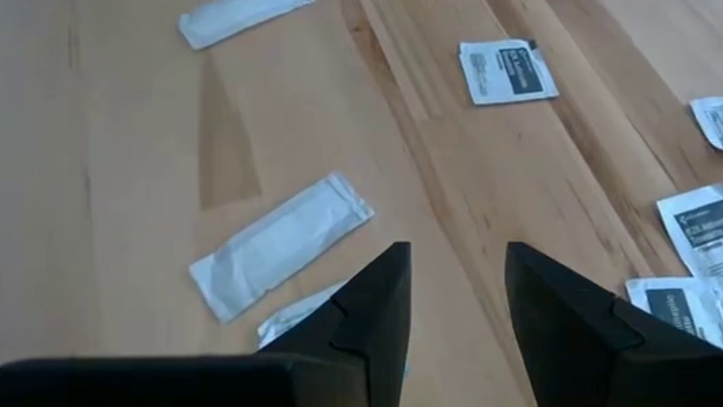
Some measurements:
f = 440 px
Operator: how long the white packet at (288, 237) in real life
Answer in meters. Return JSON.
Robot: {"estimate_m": 0.088}
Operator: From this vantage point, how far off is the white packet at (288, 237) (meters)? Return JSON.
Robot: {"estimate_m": 0.222}
